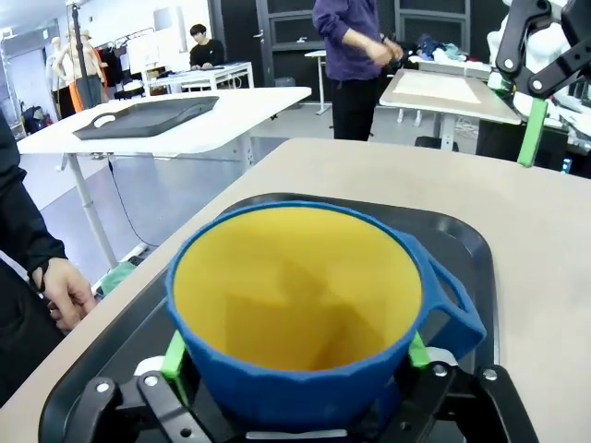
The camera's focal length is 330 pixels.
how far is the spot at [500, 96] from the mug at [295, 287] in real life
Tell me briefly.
Estimated: 189.2cm.
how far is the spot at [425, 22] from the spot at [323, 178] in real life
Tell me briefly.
Estimated: 419.8cm.
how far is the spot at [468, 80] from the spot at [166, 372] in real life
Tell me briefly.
Estimated: 236.0cm.
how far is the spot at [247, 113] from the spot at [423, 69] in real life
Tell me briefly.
Estimated: 313.4cm.
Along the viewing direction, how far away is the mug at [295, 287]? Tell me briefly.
Roughly 14.2cm from the viewpoint.
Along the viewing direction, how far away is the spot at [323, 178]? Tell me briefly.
43.1cm, roughly.
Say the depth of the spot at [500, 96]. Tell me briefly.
It's about 147.8cm away.
